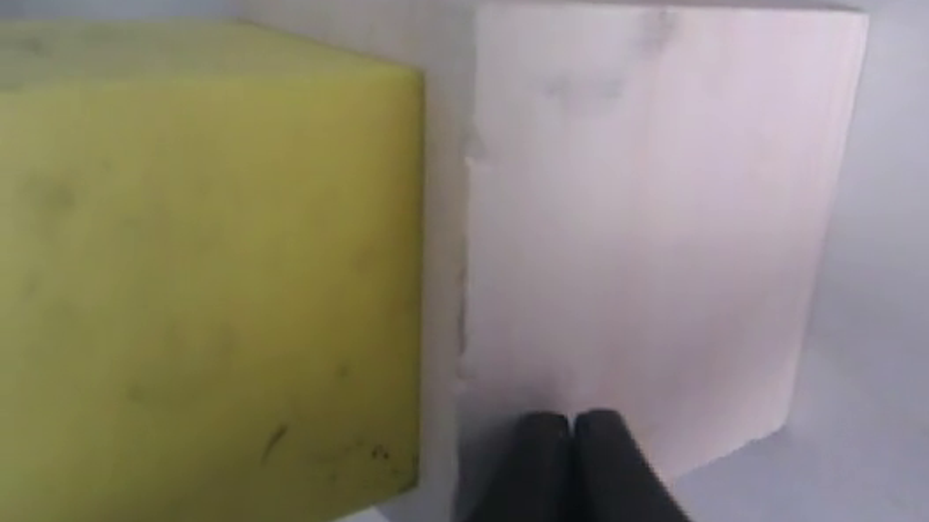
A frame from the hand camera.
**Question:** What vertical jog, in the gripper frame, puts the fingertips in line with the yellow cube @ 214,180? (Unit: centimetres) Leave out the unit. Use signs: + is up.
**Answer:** 4.6

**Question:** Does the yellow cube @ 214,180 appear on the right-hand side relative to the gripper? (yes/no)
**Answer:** no

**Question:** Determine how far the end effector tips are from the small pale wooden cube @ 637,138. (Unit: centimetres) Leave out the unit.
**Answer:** 4.9

